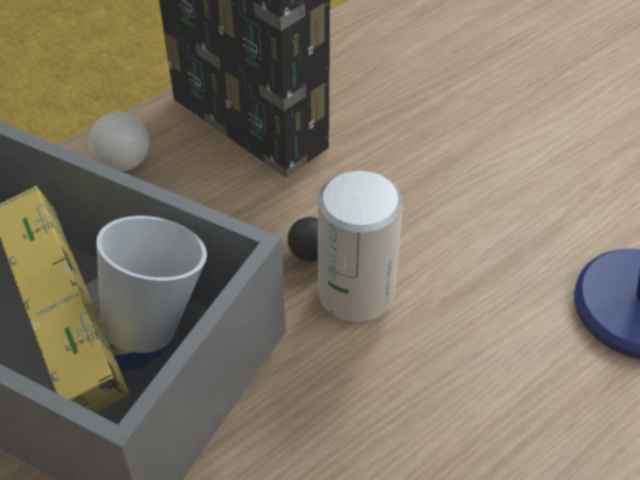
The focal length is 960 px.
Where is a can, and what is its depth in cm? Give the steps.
Position in the image: (358, 245)
Edge pixels: (318, 246), (398, 246)
Apparent size = 398 - 318 = 80 px
True size ~ 6.4 cm
Depth = focal length * true size / apparent size = 960 * 6.4 / 80 = 76.8 cm
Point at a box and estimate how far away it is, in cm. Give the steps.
Position in the image: (59, 303)
Edge pixels: (28, 314), (86, 290)
Apparent size = sqrt((86 - 28)**2 + (314 - 290)**2) = 63 px
True size ~ 4.5 cm
Depth = focal length * true size / apparent size = 960 * 4.5 / 63 = 68.6 cm
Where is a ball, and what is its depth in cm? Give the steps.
Position in the image: (304, 238)
Edge pixels: (302, 218), (302, 259)
Apparent size = 259 - 218 = 41 px
True size ~ 3.6 cm
Depth = focal length * true size / apparent size = 960 * 3.6 / 41 = 84.3 cm
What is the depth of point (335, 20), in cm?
110.0
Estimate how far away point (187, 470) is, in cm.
72.2
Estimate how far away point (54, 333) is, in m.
0.702
